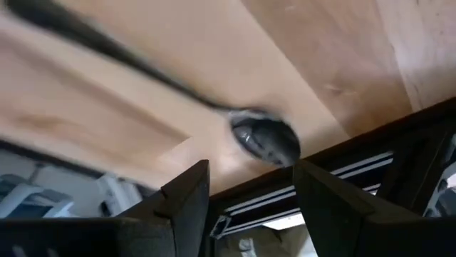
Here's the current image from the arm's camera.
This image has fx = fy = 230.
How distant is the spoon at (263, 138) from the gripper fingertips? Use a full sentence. The distance from the fingertips to the spoon at (263, 138) is 0.068 m.
